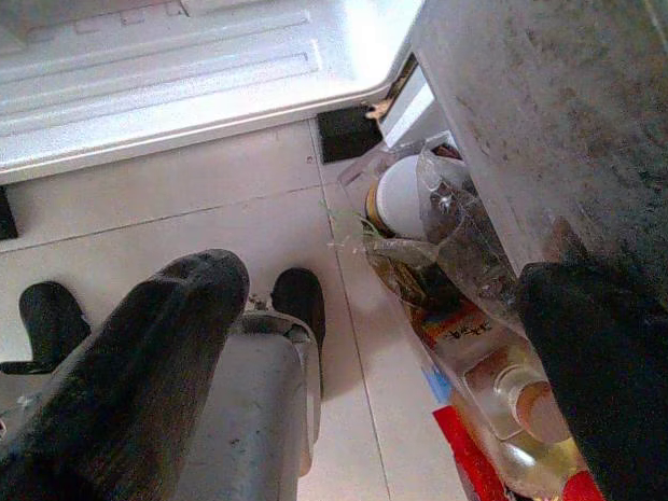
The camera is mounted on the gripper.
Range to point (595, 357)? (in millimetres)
73 millimetres
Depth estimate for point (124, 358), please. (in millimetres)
61 millimetres
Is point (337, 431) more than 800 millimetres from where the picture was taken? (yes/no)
No
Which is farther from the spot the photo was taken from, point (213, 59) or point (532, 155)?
Point (213, 59)
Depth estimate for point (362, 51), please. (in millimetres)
481 millimetres
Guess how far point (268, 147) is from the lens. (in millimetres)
610 millimetres
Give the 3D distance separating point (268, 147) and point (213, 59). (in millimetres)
145 millimetres
